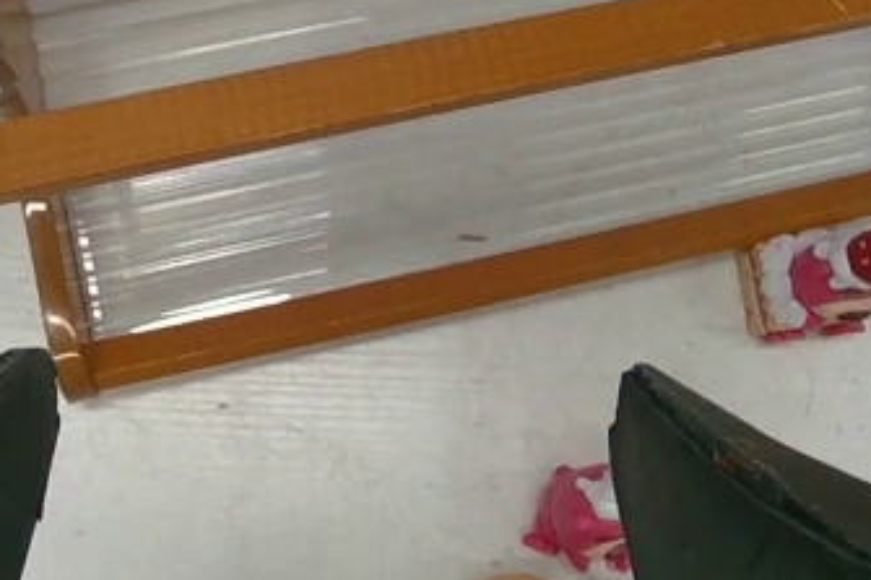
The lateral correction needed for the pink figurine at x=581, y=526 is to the right.
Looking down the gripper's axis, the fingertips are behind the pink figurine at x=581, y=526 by 0.076 m.
